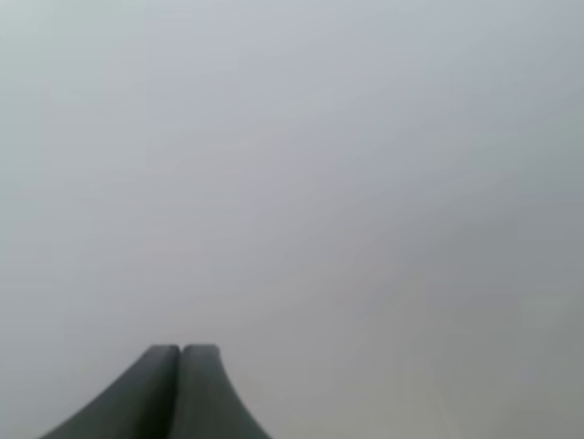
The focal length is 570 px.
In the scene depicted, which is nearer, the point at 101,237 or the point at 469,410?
the point at 101,237

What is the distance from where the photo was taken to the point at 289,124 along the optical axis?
1.666ft

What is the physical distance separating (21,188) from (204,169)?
167 mm

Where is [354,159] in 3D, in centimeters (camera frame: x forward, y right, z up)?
(52.1, 5.6, 5.4)

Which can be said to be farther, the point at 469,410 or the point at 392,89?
the point at 469,410

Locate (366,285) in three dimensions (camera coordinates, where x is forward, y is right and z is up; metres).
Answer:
(0.547, 0.070, -0.063)

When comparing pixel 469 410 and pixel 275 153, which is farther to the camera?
pixel 469 410

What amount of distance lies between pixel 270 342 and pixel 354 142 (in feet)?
0.68

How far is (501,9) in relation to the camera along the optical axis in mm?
510

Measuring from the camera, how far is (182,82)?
492 millimetres

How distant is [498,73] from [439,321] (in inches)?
9.33

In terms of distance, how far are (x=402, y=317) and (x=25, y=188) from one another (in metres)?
0.38

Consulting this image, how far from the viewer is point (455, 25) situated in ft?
1.67

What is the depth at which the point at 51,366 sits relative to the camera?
0.53m

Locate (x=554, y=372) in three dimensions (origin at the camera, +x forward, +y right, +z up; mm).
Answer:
(594, 268, -157)

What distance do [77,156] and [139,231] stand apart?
0.282 ft

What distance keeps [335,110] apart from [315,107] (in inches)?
0.72

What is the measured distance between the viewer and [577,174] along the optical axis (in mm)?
550

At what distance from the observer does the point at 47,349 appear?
1.729 ft

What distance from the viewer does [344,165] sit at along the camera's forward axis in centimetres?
52.1

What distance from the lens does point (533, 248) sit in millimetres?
559
